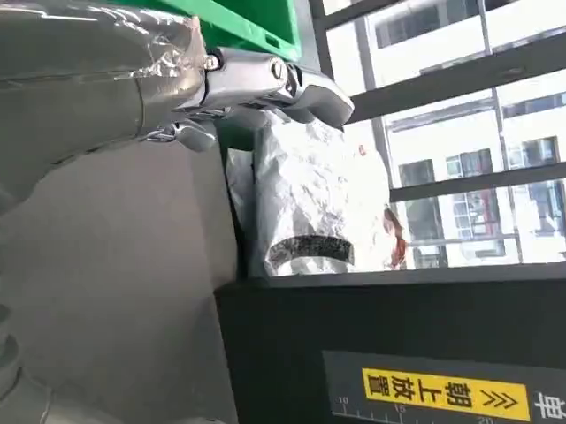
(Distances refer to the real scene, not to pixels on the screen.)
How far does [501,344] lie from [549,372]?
0.075ft

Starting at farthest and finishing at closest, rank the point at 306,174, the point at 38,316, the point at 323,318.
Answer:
the point at 306,174 > the point at 323,318 > the point at 38,316

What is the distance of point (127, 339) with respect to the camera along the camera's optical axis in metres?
0.218

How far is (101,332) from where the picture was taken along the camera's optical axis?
0.203 meters

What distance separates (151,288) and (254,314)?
0.262 ft

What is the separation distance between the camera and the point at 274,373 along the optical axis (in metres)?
0.277

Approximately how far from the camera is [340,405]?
0.253 metres

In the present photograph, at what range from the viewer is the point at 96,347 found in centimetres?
19.9

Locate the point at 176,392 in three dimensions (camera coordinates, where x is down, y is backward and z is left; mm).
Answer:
(119, -244, 70)

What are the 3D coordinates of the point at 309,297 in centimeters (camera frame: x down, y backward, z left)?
(5.8, -25.8, -1.7)

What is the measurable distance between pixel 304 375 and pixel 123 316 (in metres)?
0.130

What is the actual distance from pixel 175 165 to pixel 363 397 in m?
0.208

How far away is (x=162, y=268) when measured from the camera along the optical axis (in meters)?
0.253

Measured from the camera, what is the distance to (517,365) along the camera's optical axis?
0.653 feet

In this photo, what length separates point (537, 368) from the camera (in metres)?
0.195

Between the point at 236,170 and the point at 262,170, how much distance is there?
0.028 meters

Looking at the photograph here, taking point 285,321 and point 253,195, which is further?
point 253,195

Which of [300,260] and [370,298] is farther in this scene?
[300,260]

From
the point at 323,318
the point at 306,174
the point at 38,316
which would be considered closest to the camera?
the point at 38,316

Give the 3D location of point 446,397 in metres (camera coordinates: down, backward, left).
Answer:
(0.106, -0.218, -0.093)

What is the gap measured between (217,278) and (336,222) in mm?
130

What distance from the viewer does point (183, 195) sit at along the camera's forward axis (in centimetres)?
28.7

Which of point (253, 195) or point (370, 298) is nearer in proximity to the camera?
point (370, 298)
